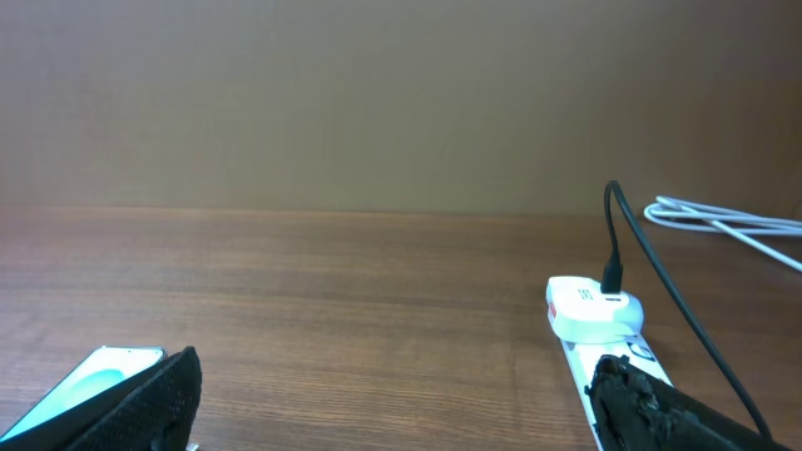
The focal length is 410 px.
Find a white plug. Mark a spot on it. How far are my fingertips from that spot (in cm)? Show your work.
Where the fingertips would meet: at (396, 373), depth ~ 9.5 cm
White plug: at (594, 317), depth ~ 32.7 cm
Ahead = object depth - fingertip depth = 32.7 - 9.5 = 23.2 cm
Right of the fingertips ~ 16.0 cm
Down from the fingertips ~ 4.1 cm
Total distance = sqrt(ahead**2 + right**2 + down**2) = sqrt(23.2**2 + 16.0**2 + 4.1**2) = 28.5 cm
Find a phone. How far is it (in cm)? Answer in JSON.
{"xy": [113, 363], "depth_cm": 34.5}
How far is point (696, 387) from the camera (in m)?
0.322
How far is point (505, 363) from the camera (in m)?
0.349
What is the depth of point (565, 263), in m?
0.499
